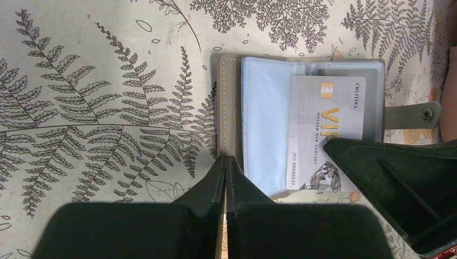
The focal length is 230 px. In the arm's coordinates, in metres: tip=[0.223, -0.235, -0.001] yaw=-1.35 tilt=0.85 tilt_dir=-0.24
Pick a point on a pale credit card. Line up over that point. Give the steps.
Pale credit card: pixel (327, 103)
Spot straight below the gripper: (223, 159)
Offset right in the picture: about 0.077 m
Offset up in the picture: about 0.037 m
Picture right, in the arm's axes = (cos(yaw), sin(yaw)) = (cos(-1.35), sin(-1.35)) = (0.219, -0.976)
Picture up, in the arm's axes = (-sin(yaw), cos(yaw)) = (0.976, 0.219)
Move = offset right * picture right + offset up * picture up = 0.077 * (0.219, -0.976) + 0.037 * (0.976, 0.219) = (0.053, -0.067) m
Goal = tip + move = (0.223, -0.235) + (0.053, -0.067) = (0.276, -0.302) m
Distance to move = sqrt(0.053^2 + (-0.067)^2) = 0.085 m
Lined up to begin with (within 0.02 m)? 0.085 >= 0.02, so no
